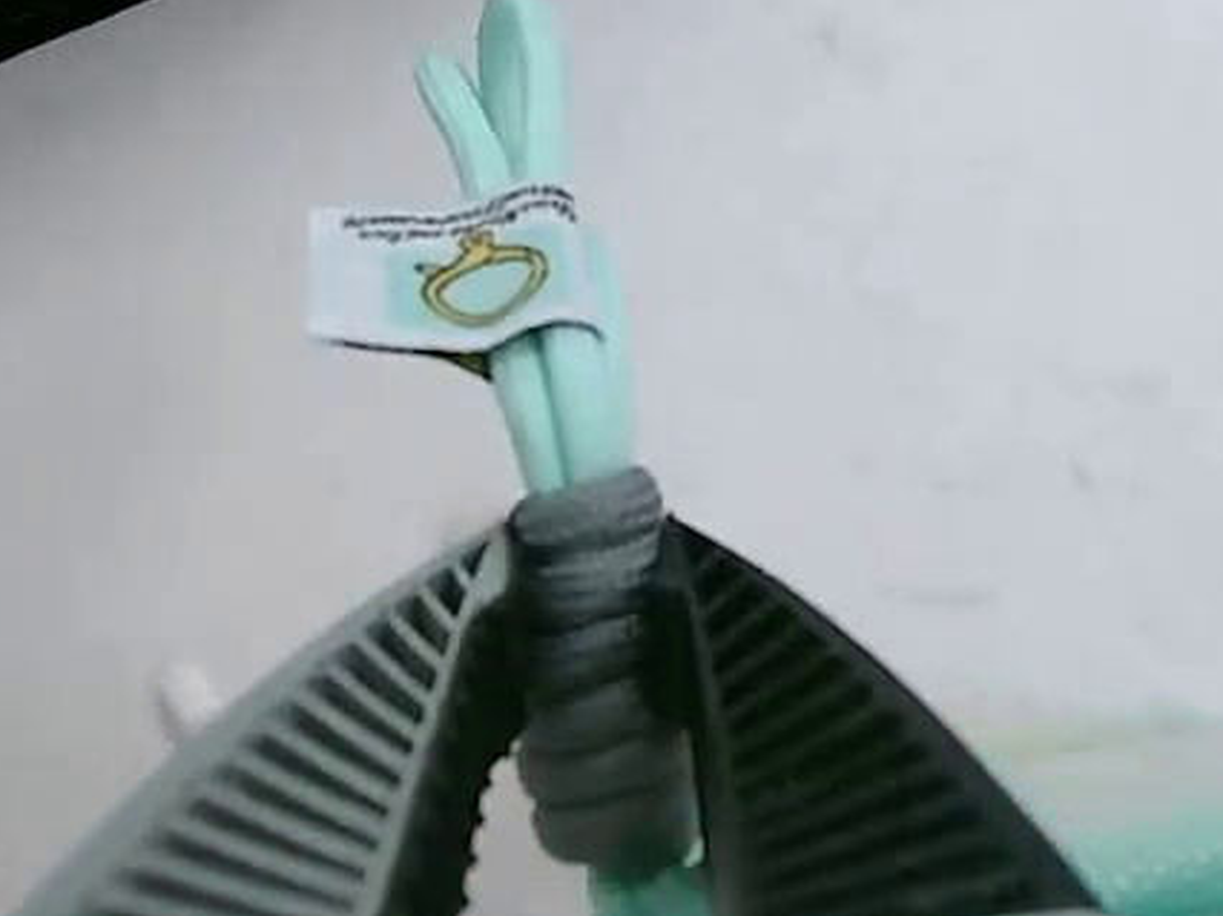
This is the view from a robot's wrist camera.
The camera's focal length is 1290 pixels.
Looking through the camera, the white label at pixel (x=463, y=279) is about 138mm away.
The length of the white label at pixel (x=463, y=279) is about 29mm.
